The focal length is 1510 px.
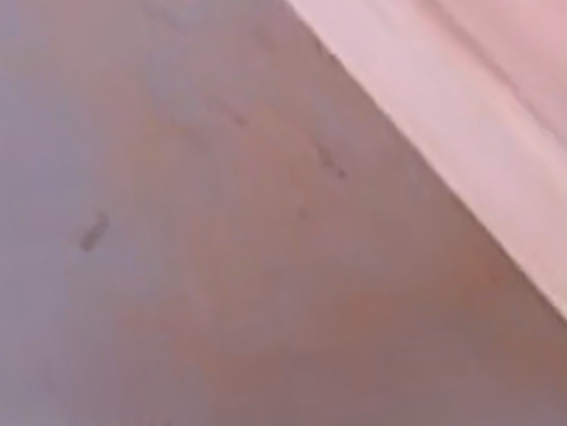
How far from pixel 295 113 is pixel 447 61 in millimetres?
299

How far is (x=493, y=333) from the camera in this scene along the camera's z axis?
24.50 inches

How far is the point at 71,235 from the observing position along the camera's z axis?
2.176 ft

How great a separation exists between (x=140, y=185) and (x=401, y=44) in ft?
0.962

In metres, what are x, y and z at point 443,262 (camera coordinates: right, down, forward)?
(0.067, 0.021, 0.641)

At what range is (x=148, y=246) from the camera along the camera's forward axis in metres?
0.663

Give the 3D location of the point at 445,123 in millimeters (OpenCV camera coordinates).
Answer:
(42, -23, 400)

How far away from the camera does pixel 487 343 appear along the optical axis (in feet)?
2.040

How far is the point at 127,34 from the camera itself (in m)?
0.710

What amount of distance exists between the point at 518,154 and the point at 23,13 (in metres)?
0.386

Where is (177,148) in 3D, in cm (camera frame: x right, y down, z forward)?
(-4.8, -2.9, 68.6)

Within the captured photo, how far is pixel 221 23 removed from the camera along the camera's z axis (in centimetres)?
71.0

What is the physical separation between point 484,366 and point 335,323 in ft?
0.212

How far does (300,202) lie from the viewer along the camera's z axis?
671mm

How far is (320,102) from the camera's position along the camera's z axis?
0.691 meters

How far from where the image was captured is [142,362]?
0.637m
